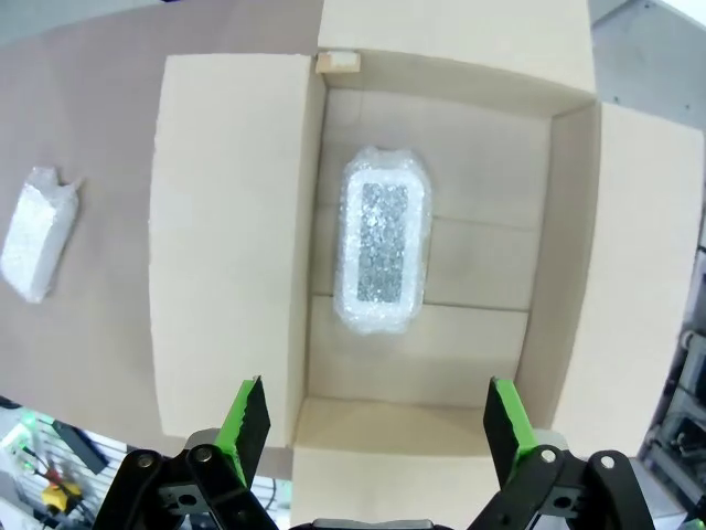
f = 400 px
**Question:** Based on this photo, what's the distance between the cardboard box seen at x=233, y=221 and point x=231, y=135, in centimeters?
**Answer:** about 6.8 cm

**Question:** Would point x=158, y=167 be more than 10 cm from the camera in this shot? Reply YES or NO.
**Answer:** YES

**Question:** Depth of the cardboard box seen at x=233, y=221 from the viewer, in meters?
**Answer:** about 0.302 m

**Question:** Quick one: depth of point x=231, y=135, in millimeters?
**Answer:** about 288 mm

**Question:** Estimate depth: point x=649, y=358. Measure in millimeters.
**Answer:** about 305 mm

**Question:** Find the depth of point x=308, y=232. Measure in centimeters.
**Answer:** about 37.7 cm

